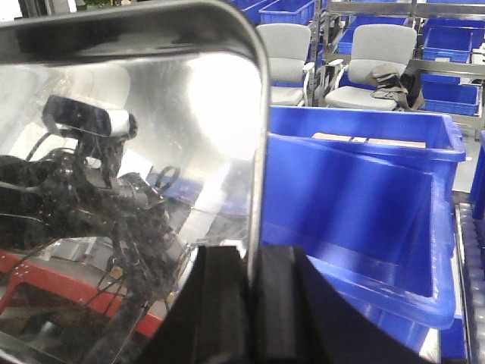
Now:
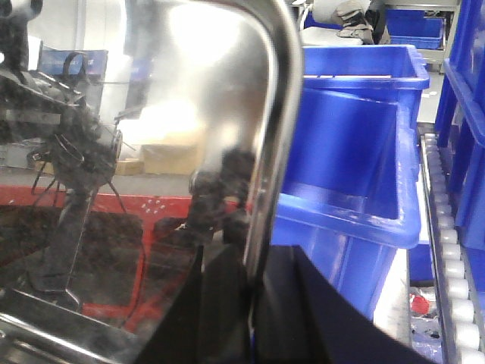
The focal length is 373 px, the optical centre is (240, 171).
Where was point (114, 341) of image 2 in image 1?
out of view
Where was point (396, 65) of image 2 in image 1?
[431, 134]
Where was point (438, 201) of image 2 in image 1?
[473, 276]
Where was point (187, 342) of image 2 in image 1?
on the gripper
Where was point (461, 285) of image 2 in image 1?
out of view
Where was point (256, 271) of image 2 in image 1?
on the gripper
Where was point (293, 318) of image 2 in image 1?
on the gripper
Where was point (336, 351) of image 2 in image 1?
on the gripper
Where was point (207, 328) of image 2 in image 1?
on the gripper
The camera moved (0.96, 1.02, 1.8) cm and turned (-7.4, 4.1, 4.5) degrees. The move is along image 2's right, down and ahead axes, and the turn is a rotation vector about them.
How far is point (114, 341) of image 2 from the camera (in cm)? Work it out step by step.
Match in image 1: out of view, so can't triangulate
Depth: about 24.7 cm
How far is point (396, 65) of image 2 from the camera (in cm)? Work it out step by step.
Match in image 1: (431, 134)
Lens distortion: small
Without the rotation = (431, 134) rotated by (7.4, -4.1, -4.5) degrees = (397, 73)
Shift in y = 73 - 65 = 8 px, too small to triangulate
Depth: about 68.2 cm
